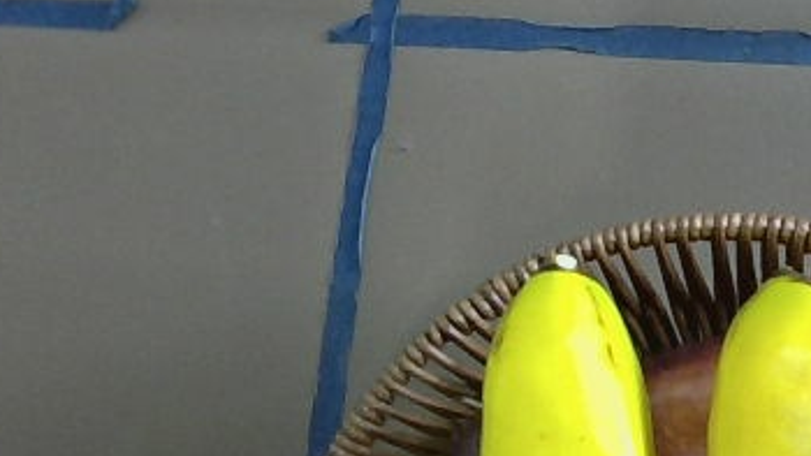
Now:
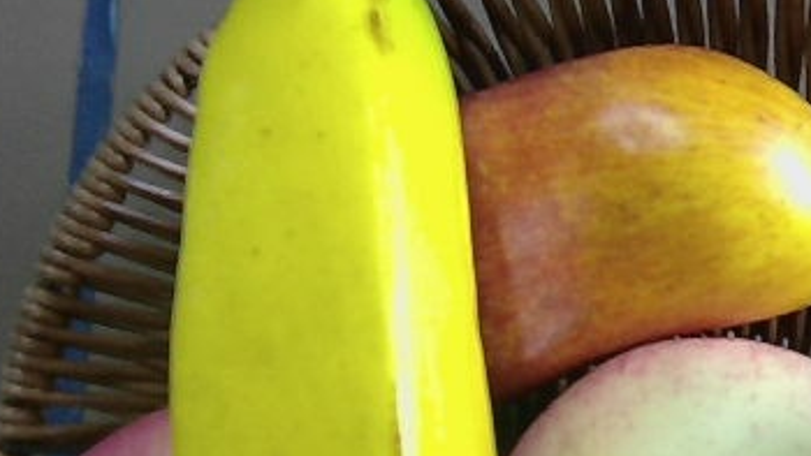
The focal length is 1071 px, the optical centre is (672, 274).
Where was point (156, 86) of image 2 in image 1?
[419, 340]
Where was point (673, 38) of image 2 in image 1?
hidden
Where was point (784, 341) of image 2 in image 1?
out of view
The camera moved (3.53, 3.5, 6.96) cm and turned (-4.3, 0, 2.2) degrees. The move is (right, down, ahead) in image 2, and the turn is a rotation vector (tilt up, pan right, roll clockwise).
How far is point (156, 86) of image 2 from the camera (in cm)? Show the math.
Same point in image 1: (419, 340)
Lens distortion: small
With the camera's turn undone = (419, 340) rotated by (4.3, 0, -2.2) degrees = (421, 269)
Parallax in x = 421 − 156 = 265 px
Pixels from centre = 421 − 672 = -251 px
Depth = (focal length × move right − pixels from centre × move ahead) / parallax = (1071 × 3.53 − (-251) × 6.96) / 265 = (3780.63 − (-1746.96)) / 265 = 5527.59 / 265 = 20.9 cm
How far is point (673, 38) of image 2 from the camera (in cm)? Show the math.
Same point in image 1: hidden, so can't triangulate
Depth by eye ≈ 21.3 cm
